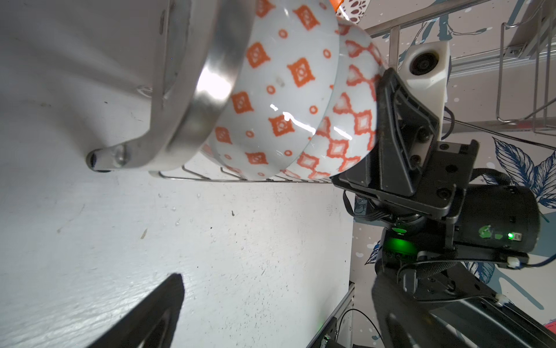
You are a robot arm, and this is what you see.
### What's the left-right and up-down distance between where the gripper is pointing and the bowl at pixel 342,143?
4.1 cm to the right, 4.8 cm up

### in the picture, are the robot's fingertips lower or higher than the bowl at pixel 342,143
lower

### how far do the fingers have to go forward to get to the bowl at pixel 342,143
5.1 cm

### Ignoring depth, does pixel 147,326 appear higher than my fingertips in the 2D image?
no

